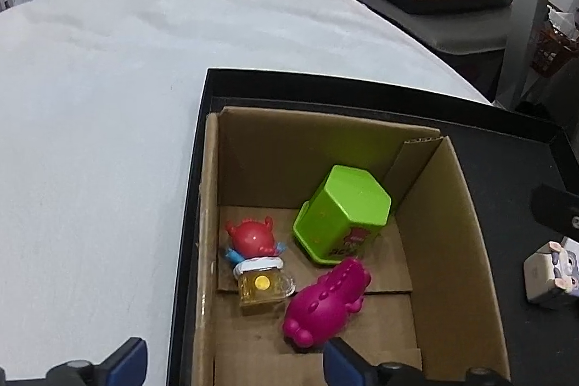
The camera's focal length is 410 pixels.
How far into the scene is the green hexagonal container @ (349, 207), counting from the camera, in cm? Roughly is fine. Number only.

25

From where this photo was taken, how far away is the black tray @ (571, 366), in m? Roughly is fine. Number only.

0.27

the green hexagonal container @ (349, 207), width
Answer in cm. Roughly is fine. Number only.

5

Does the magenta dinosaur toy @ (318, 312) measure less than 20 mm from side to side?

No.

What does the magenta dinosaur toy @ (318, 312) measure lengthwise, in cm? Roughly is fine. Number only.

7

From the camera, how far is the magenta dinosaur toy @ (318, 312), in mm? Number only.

242

